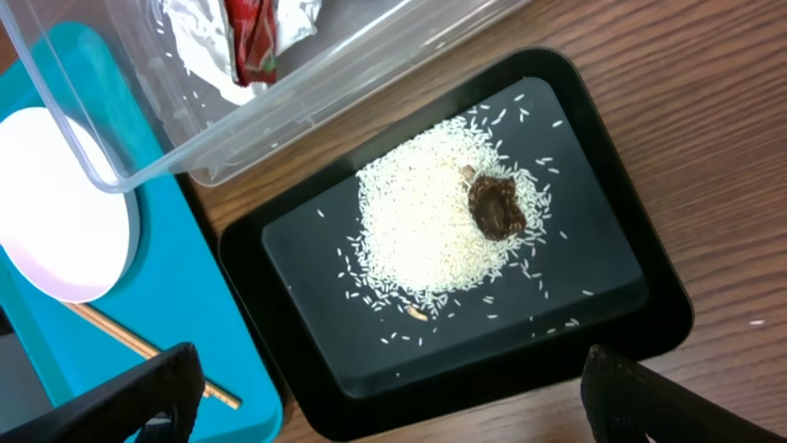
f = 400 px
how far from the black tray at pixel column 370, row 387 are the gripper tips right now
Tell me briefly.
Distance from the fingertips to the black tray: 259 millimetres.
